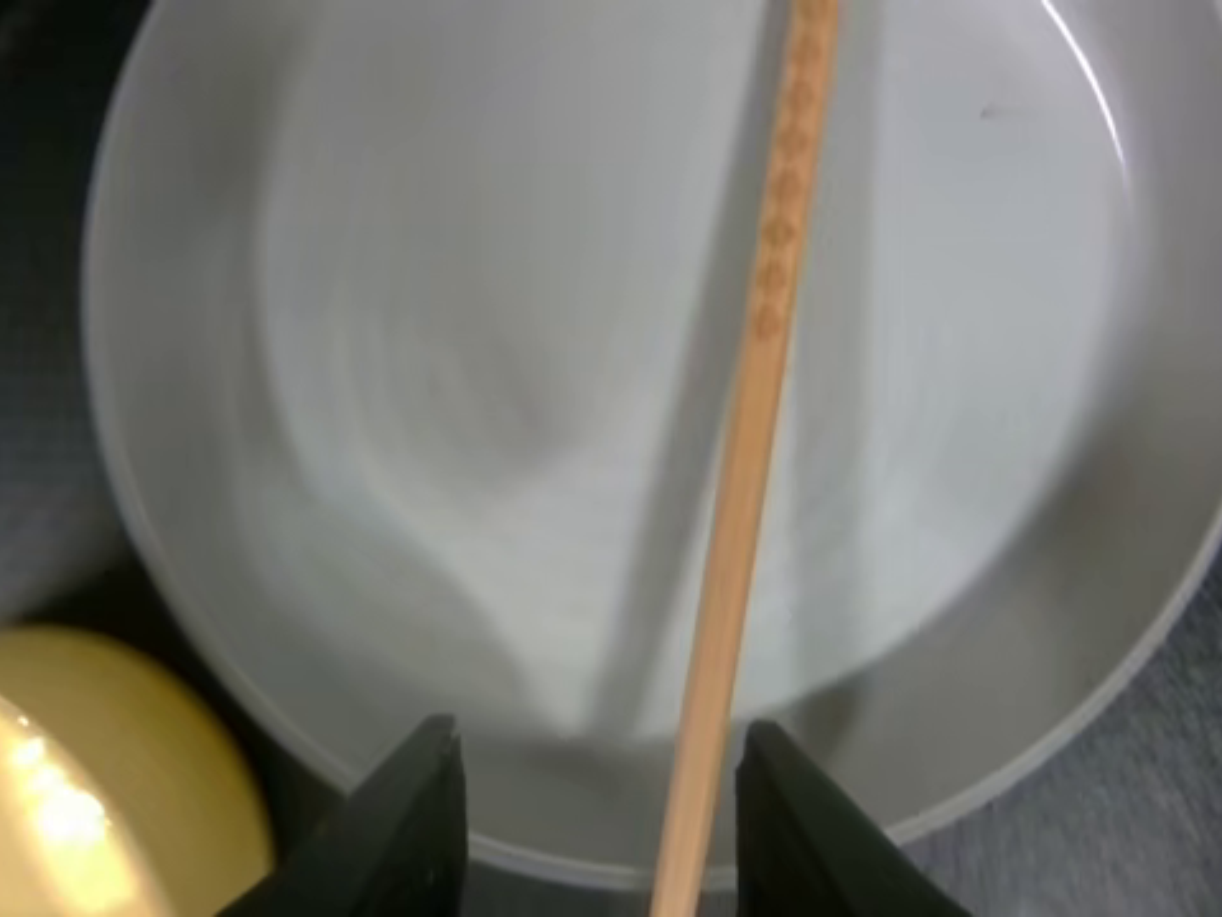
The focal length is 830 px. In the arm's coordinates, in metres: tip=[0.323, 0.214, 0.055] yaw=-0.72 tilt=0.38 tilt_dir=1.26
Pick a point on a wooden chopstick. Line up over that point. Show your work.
Wooden chopstick: at (714, 632)
Going straight down, the gripper lands at: (639, 615)
Error right in the image ~ 0.014 m
Error up in the image ~ 0.003 m
Image right, in the arm's axes = (cos(yaw), sin(yaw)) = (cos(-0.72), sin(-0.72)) = (0.752, -0.659)
Image up, in the arm's axes = (-sin(yaw), cos(yaw)) = (0.659, 0.752)
Move = error right * image right + error up * image up = 0.014 * (0.752, -0.659) + 0.003 * (0.659, 0.752) = (0.013, -0.007) m
Target = tip + move = (0.323, 0.214) + (0.013, -0.007) = (0.336, 0.207) m
Distance to move = sqrt(0.013**2 + (-0.007)**2) = 0.015 m
Lined up already (within 0.02 m)? 0.015 < 0.02, so yes
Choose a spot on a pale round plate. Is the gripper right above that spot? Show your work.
Pale round plate: at (426, 207)
Going straight down, the gripper lands at: (639, 615)
Error right in the image ~ -0.040 m
Error up in the image ~ 0.077 m
Image right, in the arm's axes = (cos(yaw), sin(yaw)) = (cos(-0.72), sin(-0.72)) = (0.752, -0.659)
Image up, in the arm's axes = (-sin(yaw), cos(yaw)) = (0.659, 0.752)
Move = error right * image right + error up * image up = -0.040 * (0.752, -0.659) + 0.077 * (0.659, 0.752) = (0.021, 0.084) m
Target = tip + move = (0.323, 0.214) + (0.021, 0.084) = (0.344, 0.298) m
Distance to move = sqrt(0.021**2 + 0.084**2) = 0.087 m
Lined up (within 0.02 m)? 0.087 >= 0.02, so no
